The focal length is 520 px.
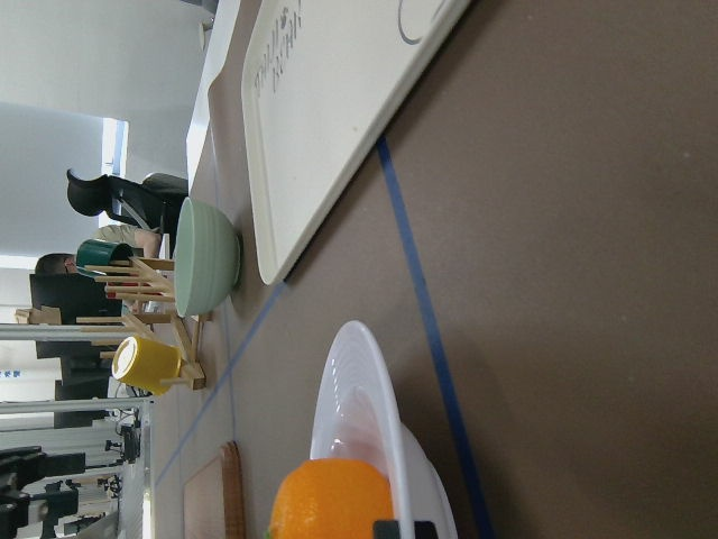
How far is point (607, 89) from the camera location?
165mm

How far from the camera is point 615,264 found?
160 mm

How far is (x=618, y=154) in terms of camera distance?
0.161m

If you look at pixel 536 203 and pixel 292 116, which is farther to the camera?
pixel 292 116

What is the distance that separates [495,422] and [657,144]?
11.5 cm

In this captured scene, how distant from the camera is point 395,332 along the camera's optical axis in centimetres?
27.4

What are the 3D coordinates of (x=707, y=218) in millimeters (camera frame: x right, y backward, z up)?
(92, -136, 13)

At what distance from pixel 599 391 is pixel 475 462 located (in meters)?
0.070

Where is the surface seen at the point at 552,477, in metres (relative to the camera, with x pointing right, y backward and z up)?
(0.066, -0.176, -0.072)

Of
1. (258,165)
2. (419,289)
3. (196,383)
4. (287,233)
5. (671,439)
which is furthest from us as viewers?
(196,383)

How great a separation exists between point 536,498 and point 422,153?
6.35 inches

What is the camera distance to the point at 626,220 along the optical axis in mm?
157

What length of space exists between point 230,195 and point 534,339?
521 millimetres

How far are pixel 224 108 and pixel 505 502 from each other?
2.038 feet

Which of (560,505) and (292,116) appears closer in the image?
(560,505)

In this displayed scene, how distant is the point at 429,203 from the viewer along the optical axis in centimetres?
25.2

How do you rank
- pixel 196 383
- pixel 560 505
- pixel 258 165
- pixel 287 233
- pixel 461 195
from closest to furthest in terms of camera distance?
1. pixel 560 505
2. pixel 461 195
3. pixel 287 233
4. pixel 258 165
5. pixel 196 383

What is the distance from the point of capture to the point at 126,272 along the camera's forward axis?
0.868m

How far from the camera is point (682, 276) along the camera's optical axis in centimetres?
14.1

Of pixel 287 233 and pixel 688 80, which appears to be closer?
pixel 688 80

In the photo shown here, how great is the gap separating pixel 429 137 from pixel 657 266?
13.5cm

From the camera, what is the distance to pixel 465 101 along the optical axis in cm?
23.0

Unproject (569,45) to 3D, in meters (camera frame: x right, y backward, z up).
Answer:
(0.073, -0.180, 0.077)
